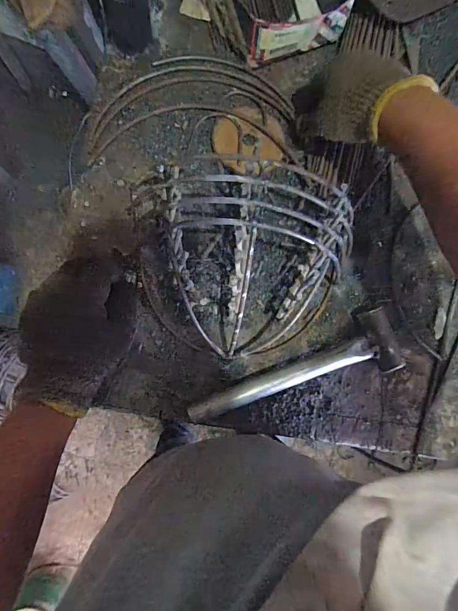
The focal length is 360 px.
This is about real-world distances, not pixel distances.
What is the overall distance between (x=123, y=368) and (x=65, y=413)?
7.7 cm

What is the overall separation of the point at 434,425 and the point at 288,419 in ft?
0.561

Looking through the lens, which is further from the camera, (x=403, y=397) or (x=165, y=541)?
(x=403, y=397)

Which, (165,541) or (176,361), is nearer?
(165,541)

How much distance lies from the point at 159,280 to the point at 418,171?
27.2cm

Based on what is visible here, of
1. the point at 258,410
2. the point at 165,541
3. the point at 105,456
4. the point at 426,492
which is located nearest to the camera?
the point at 426,492

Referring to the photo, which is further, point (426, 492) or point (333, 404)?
point (333, 404)

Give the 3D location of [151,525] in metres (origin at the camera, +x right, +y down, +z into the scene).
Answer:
(-0.056, 0.159, 0.261)

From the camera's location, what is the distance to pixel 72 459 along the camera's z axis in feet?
3.854

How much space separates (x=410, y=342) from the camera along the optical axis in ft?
1.407

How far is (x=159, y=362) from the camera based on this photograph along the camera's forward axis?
39.6 centimetres

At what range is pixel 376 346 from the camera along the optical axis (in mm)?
395

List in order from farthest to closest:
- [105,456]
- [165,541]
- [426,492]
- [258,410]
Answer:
[105,456]
[258,410]
[165,541]
[426,492]

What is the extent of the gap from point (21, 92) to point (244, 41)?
121.1 centimetres

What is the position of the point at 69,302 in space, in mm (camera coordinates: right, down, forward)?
(-148, -2, 335)

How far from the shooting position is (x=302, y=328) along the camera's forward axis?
0.420 metres

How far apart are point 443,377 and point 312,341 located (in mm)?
161

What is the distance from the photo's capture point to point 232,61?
0.454m

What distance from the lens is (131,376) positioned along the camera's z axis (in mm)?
387

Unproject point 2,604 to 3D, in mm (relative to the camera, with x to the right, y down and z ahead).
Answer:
(-162, 214, 259)

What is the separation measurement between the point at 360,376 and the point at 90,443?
1058 millimetres

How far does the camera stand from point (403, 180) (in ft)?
1.448

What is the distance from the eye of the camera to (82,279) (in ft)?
1.137
